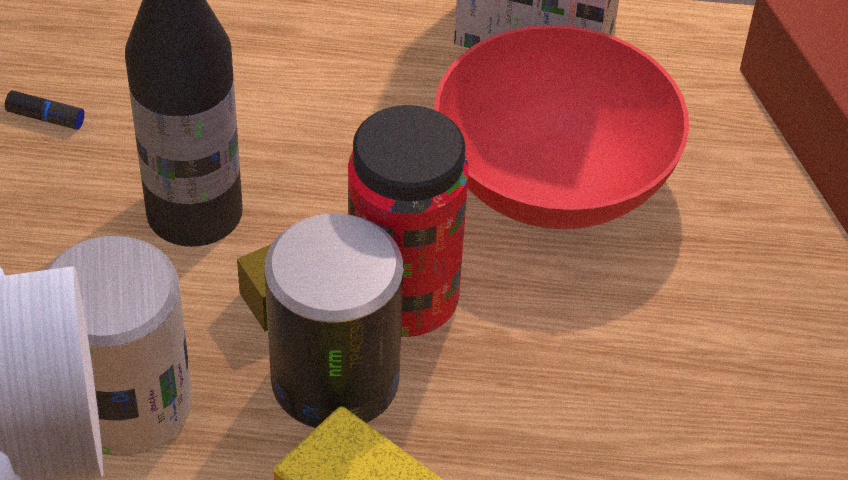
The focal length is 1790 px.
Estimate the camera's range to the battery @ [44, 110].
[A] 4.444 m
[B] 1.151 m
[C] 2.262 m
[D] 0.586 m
B
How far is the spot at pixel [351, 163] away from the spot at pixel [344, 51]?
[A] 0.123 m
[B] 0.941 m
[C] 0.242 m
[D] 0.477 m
C
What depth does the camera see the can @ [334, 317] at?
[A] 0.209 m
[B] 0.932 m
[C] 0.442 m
B
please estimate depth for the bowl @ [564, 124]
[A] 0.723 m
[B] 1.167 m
B
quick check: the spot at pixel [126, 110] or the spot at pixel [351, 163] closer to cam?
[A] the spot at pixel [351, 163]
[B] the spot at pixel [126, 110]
A
